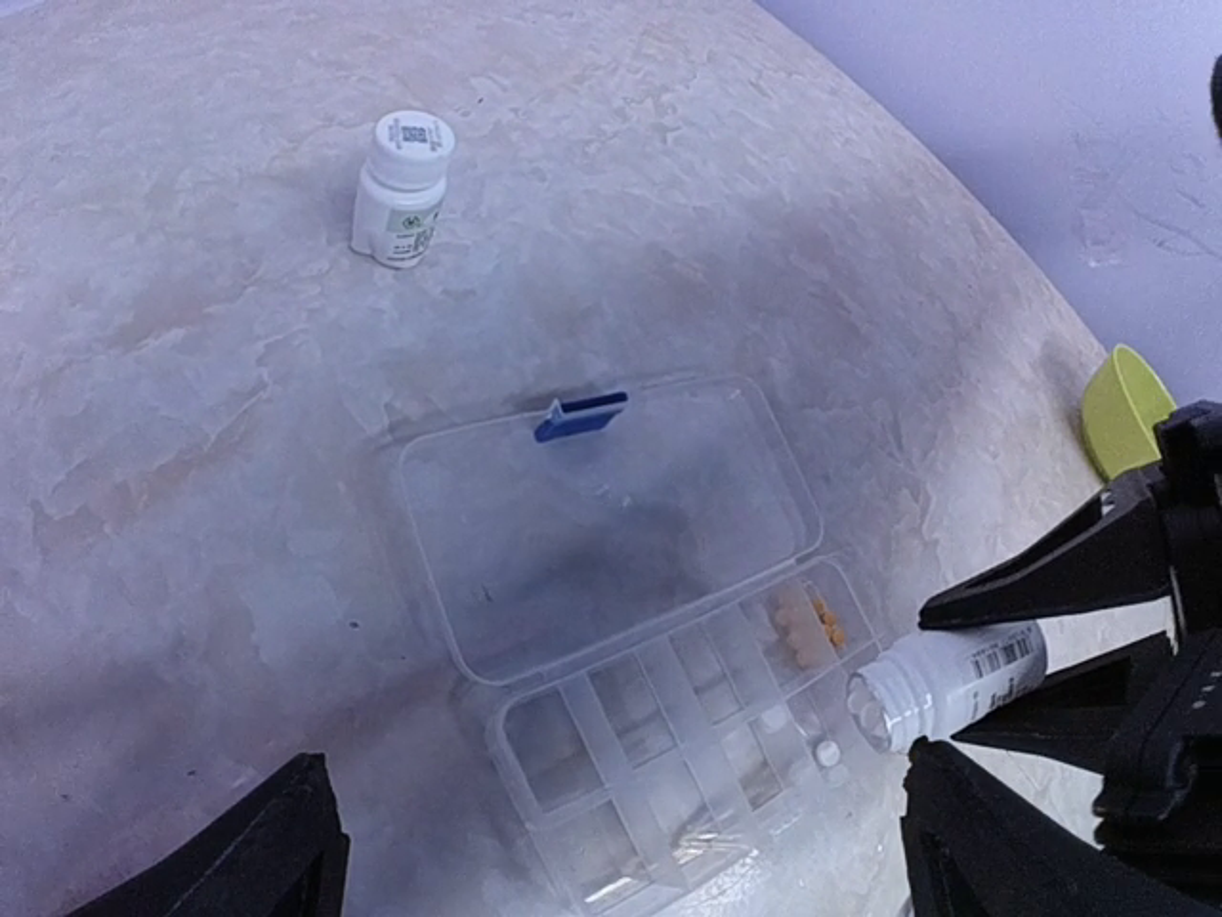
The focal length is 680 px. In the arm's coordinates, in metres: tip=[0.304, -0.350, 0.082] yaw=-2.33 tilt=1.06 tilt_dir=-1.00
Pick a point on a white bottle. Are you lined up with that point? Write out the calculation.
White bottle: pixel (401, 191)
Where the gripper would land if lowered straight down: (506, 809)
Error right in the image ≈ -0.054 m
Error up in the image ≈ 0.164 m
Image right, in the arm's axes = (cos(yaw), sin(yaw)) = (cos(-2.33), sin(-2.33)) = (-0.688, -0.725)
Image up, in the arm's axes = (-sin(yaw), cos(yaw)) = (0.725, -0.688)
Move = error right · image right + error up · image up = -0.054 · (-0.688, -0.725) + 0.164 · (0.725, -0.688) = (0.156, -0.074) m
Goal = tip + move = (0.304, -0.350) + (0.156, -0.074) = (0.460, -0.424) m
Length of the move = √(0.156² + (-0.074)²) = 0.173 m
Lined up (within 0.02 m)? 0.173 ≥ 0.02, so no
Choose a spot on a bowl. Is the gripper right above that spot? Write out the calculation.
Bowl: pixel (1127, 400)
Where the gripper would land if lowered straight down: (506, 809)
Error right in the image ≈ 0.340 m
Error up in the image ≈ 0.185 m
Image right, in the arm's axes = (cos(yaw), sin(yaw)) = (cos(-2.33), sin(-2.33)) = (-0.688, -0.725)
Image up, in the arm's axes = (-sin(yaw), cos(yaw)) = (0.725, -0.688)
Move = error right · image right + error up · image up = 0.340 · (-0.688, -0.725) + 0.185 · (0.725, -0.688) = (-0.100, -0.374) m
Goal = tip + move = (0.304, -0.350) + (-0.100, -0.374) = (0.204, -0.724) m
Length of the move = √((-0.100)² + (-0.374)²) = 0.387 m
Lined up (within 0.02 m)? 0.387 ≥ 0.02, so no
